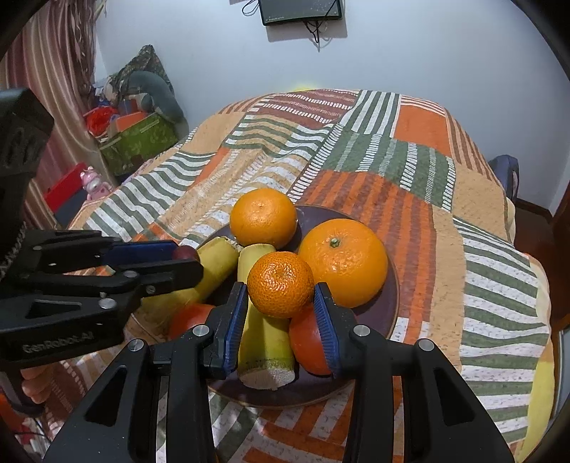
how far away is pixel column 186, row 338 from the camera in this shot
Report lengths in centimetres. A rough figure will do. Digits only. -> 7
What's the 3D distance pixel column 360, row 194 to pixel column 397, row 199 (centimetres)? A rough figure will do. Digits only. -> 5
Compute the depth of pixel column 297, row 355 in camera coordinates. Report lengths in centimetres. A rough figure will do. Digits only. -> 12
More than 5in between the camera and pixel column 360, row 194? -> Yes
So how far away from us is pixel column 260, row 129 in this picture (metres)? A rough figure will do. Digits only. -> 0.37
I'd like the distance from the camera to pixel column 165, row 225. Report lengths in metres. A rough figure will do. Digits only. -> 0.27
